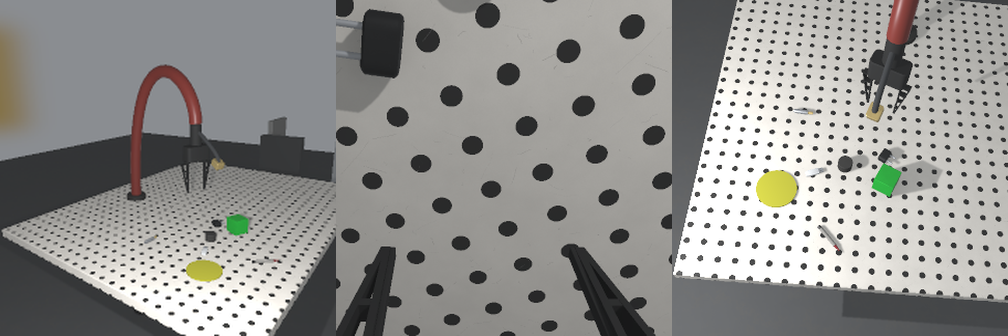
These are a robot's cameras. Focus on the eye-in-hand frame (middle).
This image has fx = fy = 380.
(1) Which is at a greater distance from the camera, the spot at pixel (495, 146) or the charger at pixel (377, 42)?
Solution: spot at pixel (495, 146)
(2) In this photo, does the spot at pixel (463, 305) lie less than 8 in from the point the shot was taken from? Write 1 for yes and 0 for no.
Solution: 0
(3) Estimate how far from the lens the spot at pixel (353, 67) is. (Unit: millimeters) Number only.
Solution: 230
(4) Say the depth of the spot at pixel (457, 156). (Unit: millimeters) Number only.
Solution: 274
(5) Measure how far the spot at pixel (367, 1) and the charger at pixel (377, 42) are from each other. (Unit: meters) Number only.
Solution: 0.031
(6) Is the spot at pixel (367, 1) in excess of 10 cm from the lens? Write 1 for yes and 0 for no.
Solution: 1
